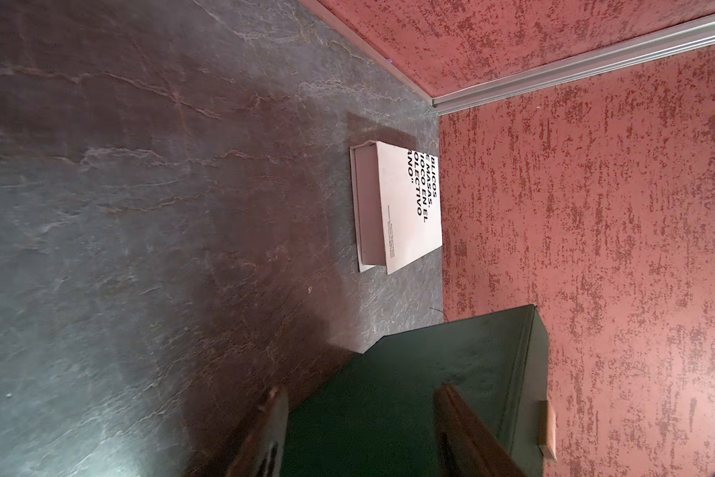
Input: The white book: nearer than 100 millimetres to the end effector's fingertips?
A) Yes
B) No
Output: B
